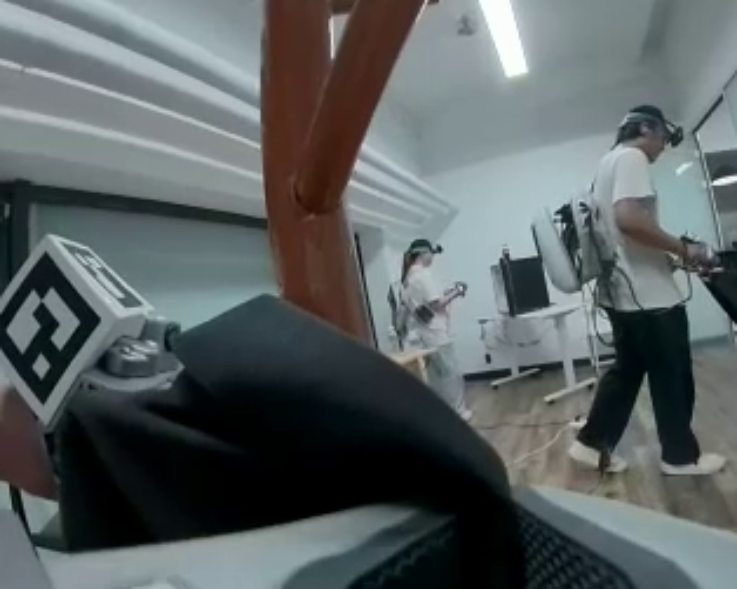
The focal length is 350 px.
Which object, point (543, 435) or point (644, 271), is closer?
point (644, 271)

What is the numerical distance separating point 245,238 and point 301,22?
2.60 meters

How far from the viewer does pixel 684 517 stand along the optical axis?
0.85m

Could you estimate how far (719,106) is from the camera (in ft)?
6.52

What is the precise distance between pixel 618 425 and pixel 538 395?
5.197ft

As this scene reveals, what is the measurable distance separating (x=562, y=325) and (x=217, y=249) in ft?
8.62

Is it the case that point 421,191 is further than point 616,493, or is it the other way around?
point 421,191

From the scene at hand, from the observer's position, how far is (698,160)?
2.60 meters

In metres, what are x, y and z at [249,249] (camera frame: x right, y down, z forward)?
(-0.839, -0.311, 2.608)

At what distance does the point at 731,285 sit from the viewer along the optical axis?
938 millimetres

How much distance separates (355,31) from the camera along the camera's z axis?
0.305 feet

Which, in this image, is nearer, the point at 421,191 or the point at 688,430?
the point at 688,430

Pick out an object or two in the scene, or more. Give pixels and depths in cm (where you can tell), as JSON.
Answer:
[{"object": "cloth", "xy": [325, 425]}, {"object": "pole", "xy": [299, 48], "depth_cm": 14.3}]

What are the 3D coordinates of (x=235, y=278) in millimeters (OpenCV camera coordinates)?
(-894, -112, 2488)

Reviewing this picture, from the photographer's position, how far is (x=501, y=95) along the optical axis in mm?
3737

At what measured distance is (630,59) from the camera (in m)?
2.91

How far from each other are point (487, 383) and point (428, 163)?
275.2 cm

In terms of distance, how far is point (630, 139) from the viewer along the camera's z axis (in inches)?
47.68
